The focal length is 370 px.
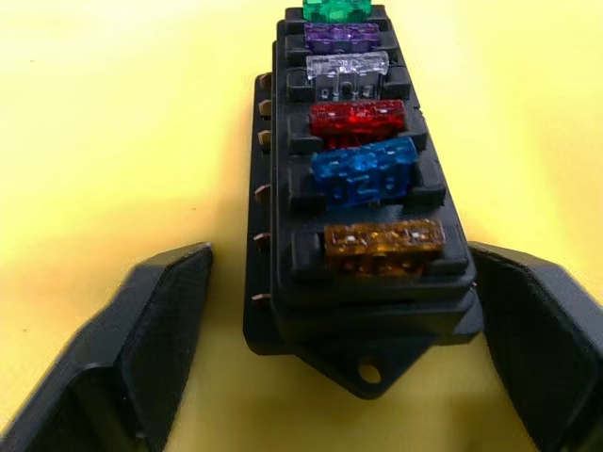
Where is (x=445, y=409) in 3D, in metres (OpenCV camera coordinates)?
(0.031, 0.040, 0.079)

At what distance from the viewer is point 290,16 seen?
11.8cm

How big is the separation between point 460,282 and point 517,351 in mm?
23

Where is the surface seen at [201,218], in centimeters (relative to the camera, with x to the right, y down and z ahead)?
(-2.8, -0.1, 10.6)

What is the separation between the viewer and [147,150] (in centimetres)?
12.1

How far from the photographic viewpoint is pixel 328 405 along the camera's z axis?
79 mm

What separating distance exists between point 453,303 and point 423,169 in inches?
1.07

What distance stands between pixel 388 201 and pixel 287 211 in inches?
0.83

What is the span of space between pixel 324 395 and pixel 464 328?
3.4cm

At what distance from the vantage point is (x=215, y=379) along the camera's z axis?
0.270 ft

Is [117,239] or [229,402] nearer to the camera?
[229,402]

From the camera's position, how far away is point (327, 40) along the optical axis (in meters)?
0.105

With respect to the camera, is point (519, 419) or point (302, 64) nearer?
point (519, 419)

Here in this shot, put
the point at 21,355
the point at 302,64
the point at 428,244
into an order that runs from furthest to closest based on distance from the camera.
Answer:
the point at 302,64 → the point at 21,355 → the point at 428,244

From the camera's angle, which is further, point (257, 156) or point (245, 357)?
point (257, 156)

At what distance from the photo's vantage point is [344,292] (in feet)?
0.216

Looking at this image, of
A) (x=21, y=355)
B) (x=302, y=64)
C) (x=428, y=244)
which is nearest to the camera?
(x=428, y=244)

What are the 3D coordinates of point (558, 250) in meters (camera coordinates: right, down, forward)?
(0.069, 0.007, 0.098)

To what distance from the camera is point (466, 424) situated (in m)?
0.077

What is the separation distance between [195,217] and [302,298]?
0.052m

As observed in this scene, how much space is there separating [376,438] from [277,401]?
0.022 meters

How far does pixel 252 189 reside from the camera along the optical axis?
10.1 cm

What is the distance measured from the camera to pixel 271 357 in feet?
0.280
